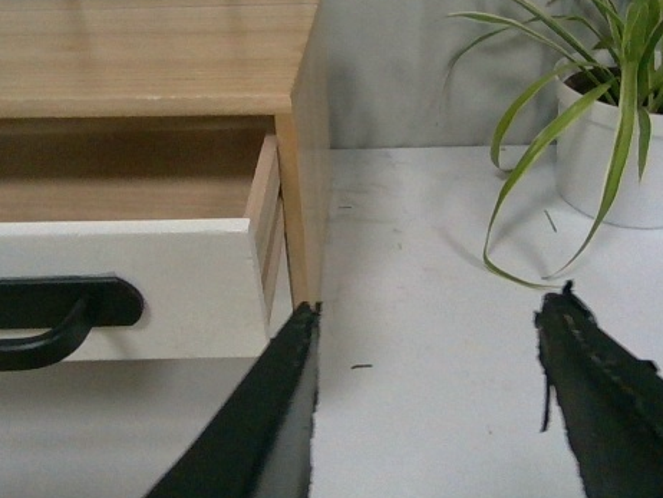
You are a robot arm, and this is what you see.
In the gripper's forward direction, the gap from the tips to the handle at (x=12, y=317) measures 11.4 centimetres.
In the photo, the handle at (x=12, y=317) is found to the left of the gripper.
In gripper coordinates, the vertical delta from the gripper's pointing axis to the handle at (x=12, y=317) is 11.2 centimetres down.
